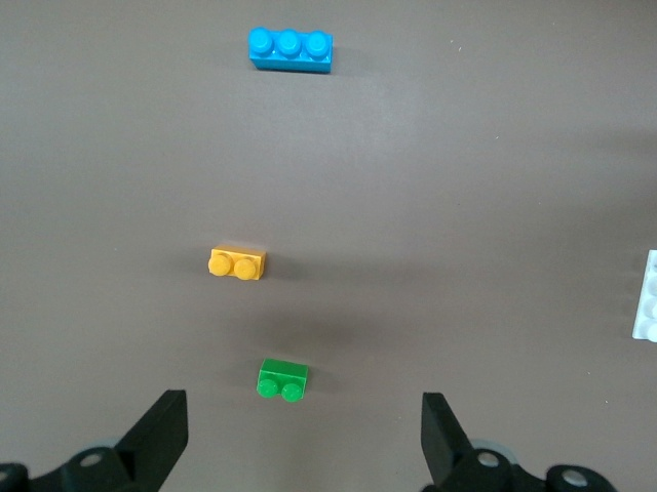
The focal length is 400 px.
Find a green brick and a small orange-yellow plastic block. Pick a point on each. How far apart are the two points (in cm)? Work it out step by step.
Green brick: pixel (281, 378), depth ~ 52.5 cm
Small orange-yellow plastic block: pixel (242, 263), depth ~ 48.2 cm
Offset across the image ~ 15.9 cm
Depth offset = 52.5 - 48.2 = 4.3 cm
Total distance = sqrt(offset across the image**2 + depth offset**2) = sqrt(15.9**2 + 4.3**2) = 16.5 cm
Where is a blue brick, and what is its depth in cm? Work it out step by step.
Position in the image: (288, 50)
Edges: (250, 47), (332, 52)
Size in pixels = sqrt((332 - 250)**2 + (52 - 47)**2) = 82 px
Actual size ~ 9.2 cm
Depth = focal length * actual size / size in pixels = 400 * 9.2 / 82 = 44.9 cm
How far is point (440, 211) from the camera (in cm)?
52.4
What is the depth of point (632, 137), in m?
0.509
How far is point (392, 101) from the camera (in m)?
0.500
